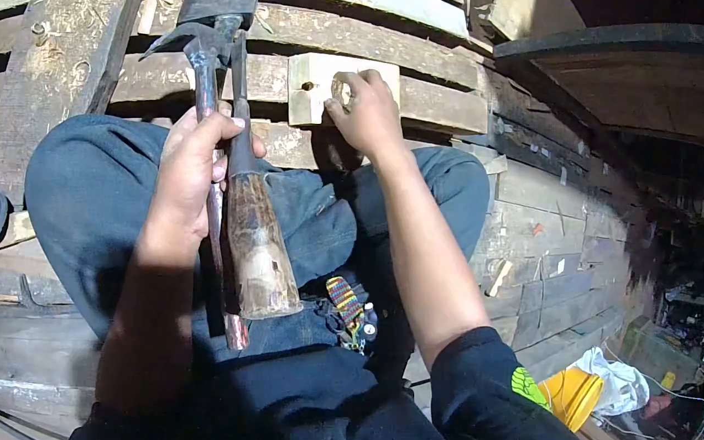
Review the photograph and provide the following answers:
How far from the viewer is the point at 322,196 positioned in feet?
1.61

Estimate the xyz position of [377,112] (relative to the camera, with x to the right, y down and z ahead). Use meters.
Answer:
(0.035, -0.131, 0.403)

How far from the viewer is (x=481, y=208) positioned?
0.49 m

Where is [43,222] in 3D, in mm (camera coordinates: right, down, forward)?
(-272, -3, 212)

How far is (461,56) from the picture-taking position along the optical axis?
606mm

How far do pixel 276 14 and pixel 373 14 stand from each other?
16.7 centimetres

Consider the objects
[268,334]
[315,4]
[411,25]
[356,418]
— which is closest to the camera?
[356,418]

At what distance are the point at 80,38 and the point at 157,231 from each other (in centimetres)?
27.4

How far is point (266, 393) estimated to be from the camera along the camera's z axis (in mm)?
289

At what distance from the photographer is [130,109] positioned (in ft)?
1.50

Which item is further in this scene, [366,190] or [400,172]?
[366,190]

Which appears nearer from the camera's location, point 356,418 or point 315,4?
point 356,418

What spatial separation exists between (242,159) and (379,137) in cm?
18.9

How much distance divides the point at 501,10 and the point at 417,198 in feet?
1.88

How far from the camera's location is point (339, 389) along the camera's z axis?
1.065 feet

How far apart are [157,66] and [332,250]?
364 mm

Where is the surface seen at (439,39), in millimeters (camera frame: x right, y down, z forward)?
(185, -343, 574)

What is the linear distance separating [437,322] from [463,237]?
0.567ft

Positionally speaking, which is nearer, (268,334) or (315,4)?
(268,334)

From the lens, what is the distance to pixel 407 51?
54.4 centimetres

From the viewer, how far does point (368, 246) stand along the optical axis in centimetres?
46.9

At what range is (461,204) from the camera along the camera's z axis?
45.7 centimetres

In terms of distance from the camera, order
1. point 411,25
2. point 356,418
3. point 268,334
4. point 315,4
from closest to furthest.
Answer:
point 356,418
point 268,334
point 315,4
point 411,25
